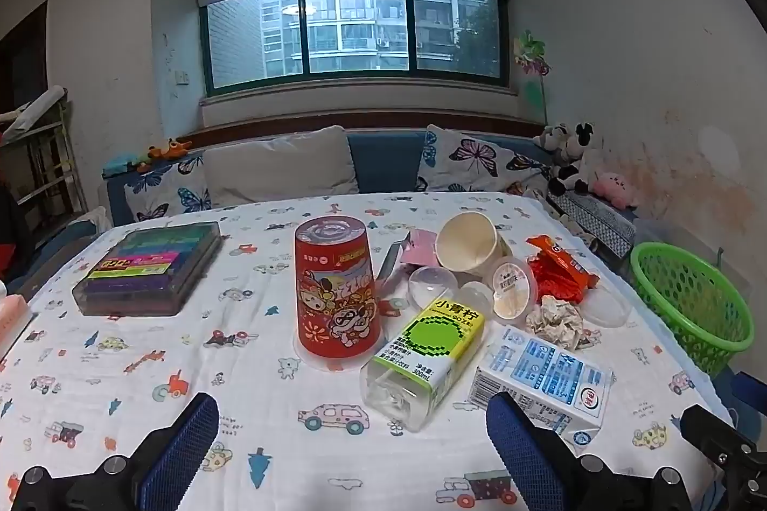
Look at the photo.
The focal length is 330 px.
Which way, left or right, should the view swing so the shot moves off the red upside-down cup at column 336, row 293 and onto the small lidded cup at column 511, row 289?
right
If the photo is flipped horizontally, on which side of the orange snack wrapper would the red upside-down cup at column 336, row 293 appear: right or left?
right
